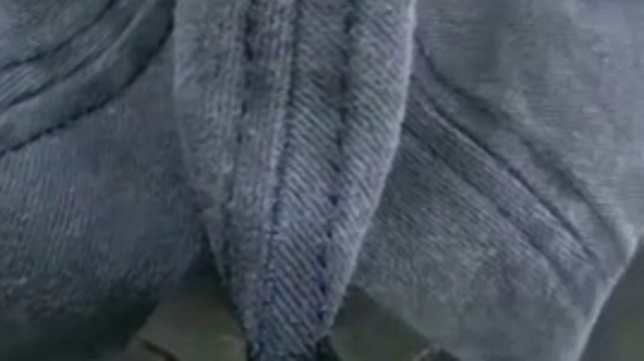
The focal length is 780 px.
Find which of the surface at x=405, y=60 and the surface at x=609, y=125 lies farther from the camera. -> the surface at x=609, y=125
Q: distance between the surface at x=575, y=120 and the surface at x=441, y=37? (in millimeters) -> about 22 mm
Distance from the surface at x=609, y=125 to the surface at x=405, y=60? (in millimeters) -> about 39 mm
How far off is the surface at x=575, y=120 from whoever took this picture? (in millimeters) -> about 117 mm
